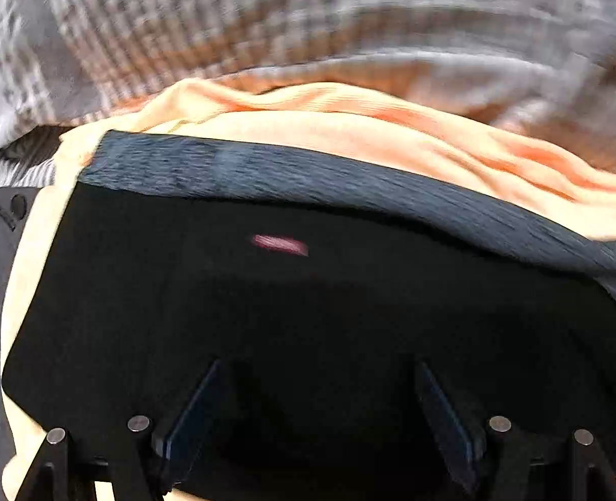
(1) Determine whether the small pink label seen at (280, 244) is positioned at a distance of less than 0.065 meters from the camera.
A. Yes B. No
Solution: B
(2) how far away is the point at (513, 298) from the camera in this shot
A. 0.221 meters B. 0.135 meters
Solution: B
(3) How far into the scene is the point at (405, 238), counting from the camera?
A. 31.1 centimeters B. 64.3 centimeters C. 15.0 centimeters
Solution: C
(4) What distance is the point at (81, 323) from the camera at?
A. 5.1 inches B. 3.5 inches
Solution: A
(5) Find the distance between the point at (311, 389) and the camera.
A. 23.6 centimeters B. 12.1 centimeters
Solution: B
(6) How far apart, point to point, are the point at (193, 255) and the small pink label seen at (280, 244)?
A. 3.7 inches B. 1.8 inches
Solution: B
